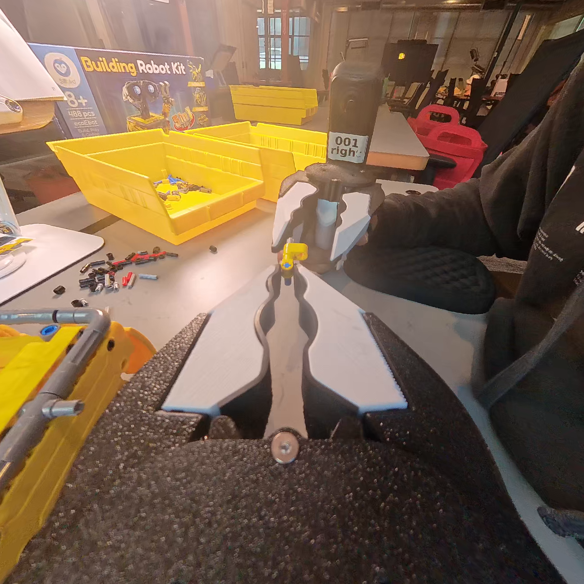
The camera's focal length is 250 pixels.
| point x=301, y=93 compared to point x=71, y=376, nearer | point x=71, y=376 |
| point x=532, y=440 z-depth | 7 inches |
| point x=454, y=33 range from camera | 175 inches |
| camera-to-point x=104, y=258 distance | 13 inches |
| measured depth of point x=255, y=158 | 17 inches |
